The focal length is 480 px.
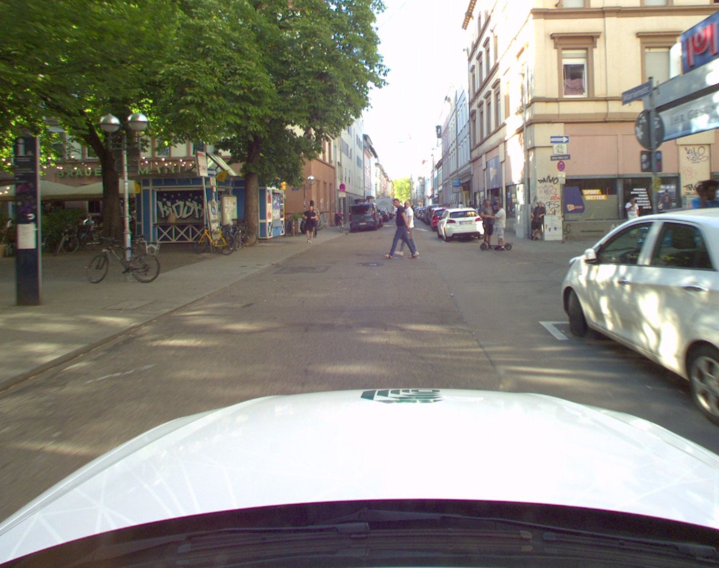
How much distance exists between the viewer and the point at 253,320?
6.96m

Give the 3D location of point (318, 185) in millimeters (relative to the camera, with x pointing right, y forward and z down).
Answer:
(-2920, 34955, -7159)

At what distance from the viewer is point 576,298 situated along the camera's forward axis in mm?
5540

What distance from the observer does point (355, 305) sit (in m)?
7.64

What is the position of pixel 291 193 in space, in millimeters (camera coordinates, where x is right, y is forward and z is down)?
(-4475, 32416, -6092)

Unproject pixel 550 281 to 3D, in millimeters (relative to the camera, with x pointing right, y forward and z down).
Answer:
(3919, 9665, -69)

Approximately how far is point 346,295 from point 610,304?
4736mm

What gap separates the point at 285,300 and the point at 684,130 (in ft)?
22.2

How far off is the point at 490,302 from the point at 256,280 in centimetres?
563

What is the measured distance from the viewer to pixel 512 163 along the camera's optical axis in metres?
23.7

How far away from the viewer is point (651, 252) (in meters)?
4.10

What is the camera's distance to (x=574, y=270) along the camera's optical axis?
18.4ft

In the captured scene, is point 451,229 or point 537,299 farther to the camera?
point 451,229

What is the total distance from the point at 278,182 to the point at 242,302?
14855 millimetres

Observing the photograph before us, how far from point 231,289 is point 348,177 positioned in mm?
44324

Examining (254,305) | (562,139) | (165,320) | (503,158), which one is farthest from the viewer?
(503,158)

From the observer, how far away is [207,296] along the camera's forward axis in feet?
31.1

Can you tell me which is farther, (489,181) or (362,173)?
(362,173)

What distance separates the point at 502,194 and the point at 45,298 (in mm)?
22658

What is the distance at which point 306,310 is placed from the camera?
7.45 metres

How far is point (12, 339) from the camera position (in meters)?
6.47

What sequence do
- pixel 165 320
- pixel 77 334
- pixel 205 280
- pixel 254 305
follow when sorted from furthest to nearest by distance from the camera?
1. pixel 205 280
2. pixel 254 305
3. pixel 165 320
4. pixel 77 334

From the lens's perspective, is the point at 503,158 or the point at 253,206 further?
the point at 503,158
